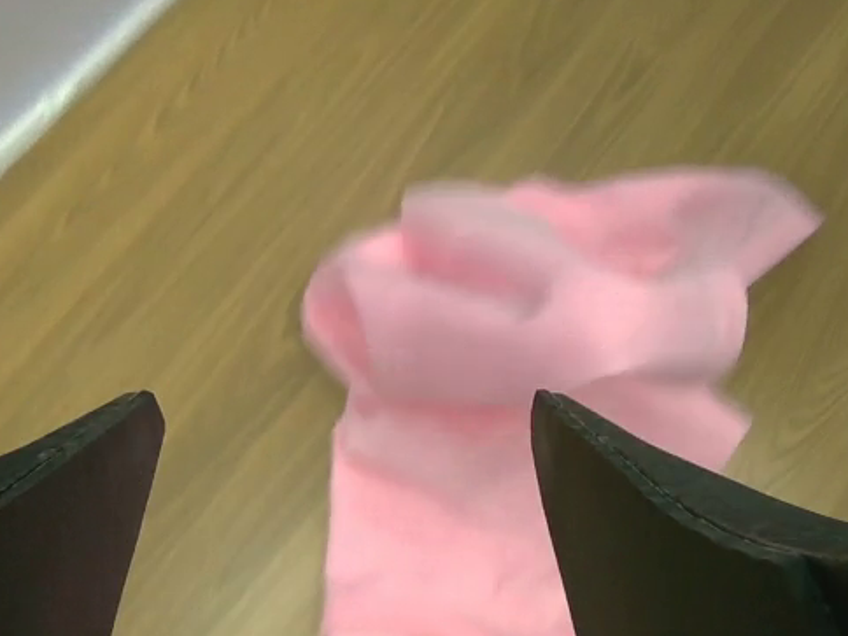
| side offset from the gripper to the pink cloth at [454, 505] | 54 mm to the right. |
| forward reach from the jaw tips to the pink cloth at [454, 505] | 89 mm. |
